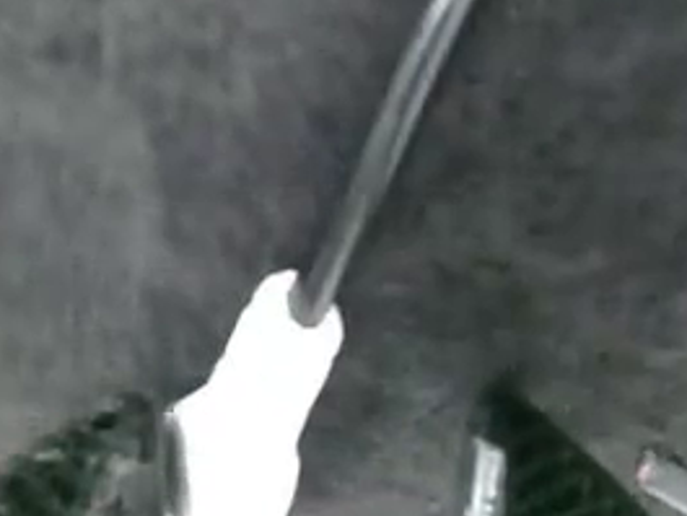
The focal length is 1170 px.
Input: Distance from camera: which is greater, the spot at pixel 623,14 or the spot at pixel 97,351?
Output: My answer is the spot at pixel 97,351.
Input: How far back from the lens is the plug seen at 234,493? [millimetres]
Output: Estimated at 121 millimeters.
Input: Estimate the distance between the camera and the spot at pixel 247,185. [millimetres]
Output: I'd say 98 millimeters.
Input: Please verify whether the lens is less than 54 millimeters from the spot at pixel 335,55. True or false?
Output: false
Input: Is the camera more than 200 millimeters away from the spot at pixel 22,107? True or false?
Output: false
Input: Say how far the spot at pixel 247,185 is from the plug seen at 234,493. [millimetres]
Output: Around 38 millimeters, point to point.
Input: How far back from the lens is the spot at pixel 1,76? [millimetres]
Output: Maybe 90 millimeters.
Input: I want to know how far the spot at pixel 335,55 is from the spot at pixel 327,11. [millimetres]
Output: About 4 millimeters.
